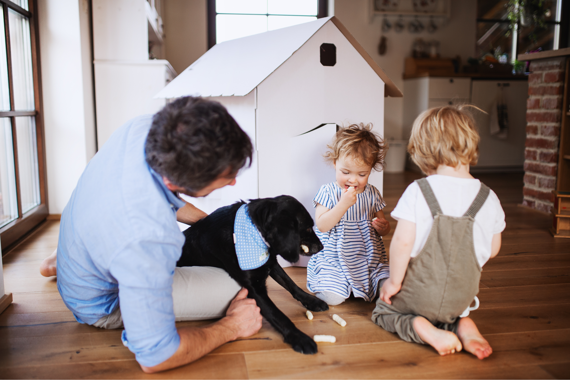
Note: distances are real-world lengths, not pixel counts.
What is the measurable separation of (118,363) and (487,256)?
92cm

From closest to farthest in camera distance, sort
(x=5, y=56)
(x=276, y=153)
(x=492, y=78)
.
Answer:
1. (x=276, y=153)
2. (x=5, y=56)
3. (x=492, y=78)

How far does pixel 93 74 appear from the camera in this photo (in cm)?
261

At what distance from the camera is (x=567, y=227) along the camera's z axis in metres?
2.17

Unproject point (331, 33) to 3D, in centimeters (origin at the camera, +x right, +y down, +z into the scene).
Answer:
(18, -60, 168)

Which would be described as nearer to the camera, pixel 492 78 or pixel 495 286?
pixel 495 286

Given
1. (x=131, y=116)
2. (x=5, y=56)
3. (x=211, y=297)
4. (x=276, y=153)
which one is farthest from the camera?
(x=131, y=116)

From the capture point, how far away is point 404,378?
0.96 meters

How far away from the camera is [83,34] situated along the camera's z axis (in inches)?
96.0

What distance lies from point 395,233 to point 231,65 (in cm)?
113

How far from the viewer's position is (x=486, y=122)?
4.38 m

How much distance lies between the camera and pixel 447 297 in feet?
3.50

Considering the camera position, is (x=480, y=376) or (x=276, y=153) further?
(x=276, y=153)

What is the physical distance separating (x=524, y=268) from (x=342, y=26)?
117 centimetres

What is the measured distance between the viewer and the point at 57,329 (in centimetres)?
117

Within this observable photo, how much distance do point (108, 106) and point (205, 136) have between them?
212cm

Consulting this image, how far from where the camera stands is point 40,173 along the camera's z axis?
242 cm

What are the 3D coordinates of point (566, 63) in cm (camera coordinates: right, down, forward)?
(161, -72, 248)

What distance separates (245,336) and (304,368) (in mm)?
199

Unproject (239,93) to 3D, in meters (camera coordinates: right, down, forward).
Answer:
(-0.17, -0.35, 1.59)

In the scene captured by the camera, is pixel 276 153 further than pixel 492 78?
No

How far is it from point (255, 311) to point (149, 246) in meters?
0.41

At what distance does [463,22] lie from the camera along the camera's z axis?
15.4 feet
